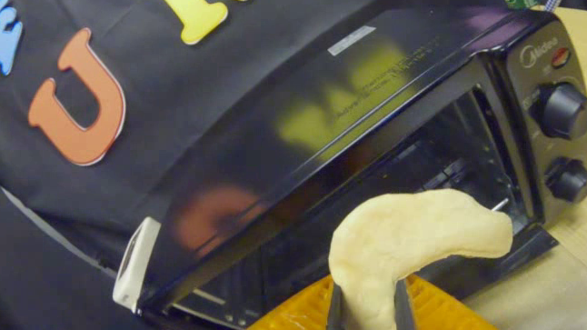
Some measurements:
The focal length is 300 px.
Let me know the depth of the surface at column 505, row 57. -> 0.097 metres
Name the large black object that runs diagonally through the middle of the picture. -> It is a toaster oven.
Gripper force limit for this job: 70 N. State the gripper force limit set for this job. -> The gripper force limit is 70 N.
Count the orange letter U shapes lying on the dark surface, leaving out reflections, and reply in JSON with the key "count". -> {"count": 1}
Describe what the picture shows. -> A gripper holds a curved, pale yellow object in front of a black Midea toaster oven, with colourful letter shapes on a dark surface behind it.
